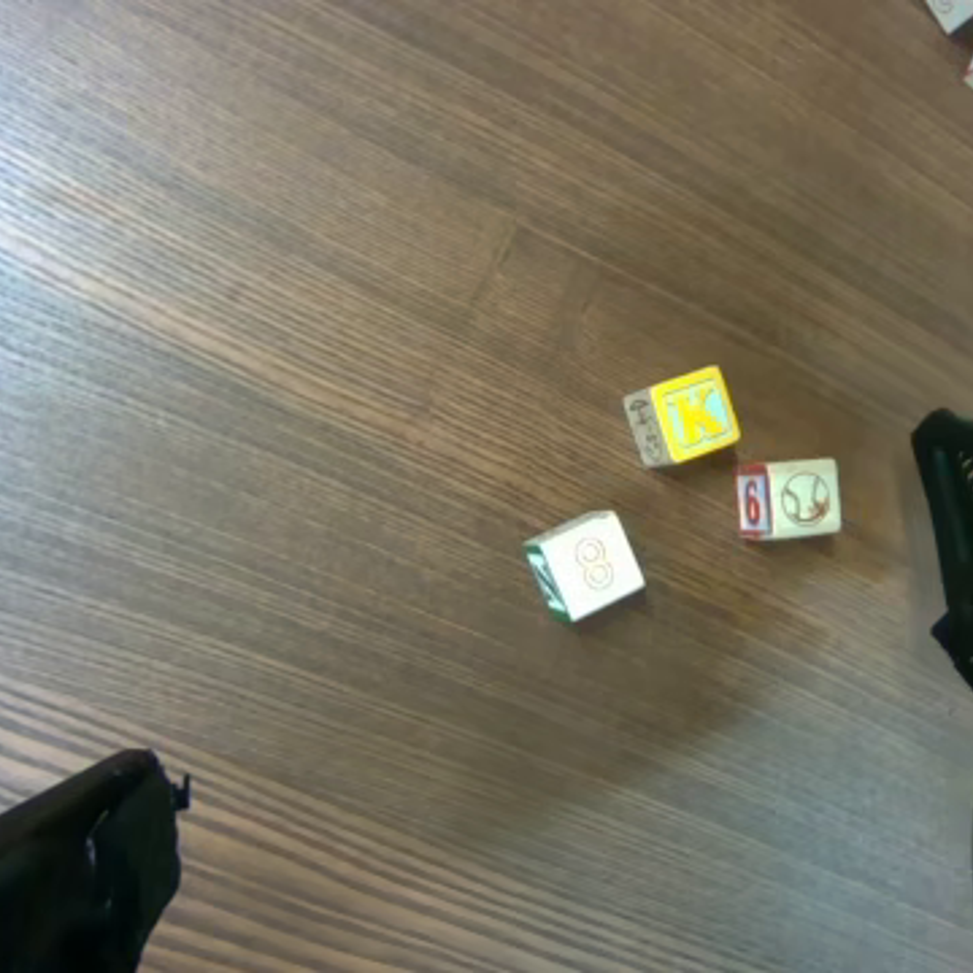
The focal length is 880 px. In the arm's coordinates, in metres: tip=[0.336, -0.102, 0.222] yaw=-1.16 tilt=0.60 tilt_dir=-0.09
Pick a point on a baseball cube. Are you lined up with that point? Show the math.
Baseball cube: pixel (785, 490)
Going straight down, the gripper lands at: (397, 619)
Offset right in the picture ≈ 0.140 m
Offset up in the picture ≈ 0.048 m
Picture right, in the arm's axes = (cos(yaw), sin(yaw)) = (cos(-1.16), sin(-1.16)) = (0.399, -0.917)
Picture up, in the arm's axes = (-sin(yaw), cos(yaw)) = (0.917, 0.399)
Move = offset right · picture right + offset up · picture up = 0.140 · (0.399, -0.917) + 0.048 · (0.917, 0.399) = (0.100, -0.109) m
Target = tip + move = (0.336, -0.102) + (0.100, -0.109) = (0.436, -0.211) m
Length of the move = √(0.100² + (-0.109)²) = 0.148 m
Lined up (within 0.02 m)? 0.148 ≥ 0.02, so no
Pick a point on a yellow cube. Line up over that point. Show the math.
Yellow cube: pixel (685, 422)
Going straight down, the gripper lands at: (397, 619)
Offset right in the picture ≈ 0.099 m
Offset up in the picture ≈ 0.072 m
Picture right, in the arm's axes = (cos(yaw), sin(yaw)) = (cos(-1.16), sin(-1.16)) = (0.399, -0.917)
Picture up, in the arm's axes = (-sin(yaw), cos(yaw)) = (0.917, 0.399)
Move = offset right · picture right + offset up · picture up = 0.099 · (0.399, -0.917) + 0.072 · (0.917, 0.399) = (0.106, -0.062) m
Target = tip + move = (0.336, -0.102) + (0.106, -0.062) = (0.442, -0.164) m
Length of the move = √(0.106² + (-0.062)²) = 0.123 m
Lined up before the move (within 0.02 m)? 0.123 ≥ 0.02, so no
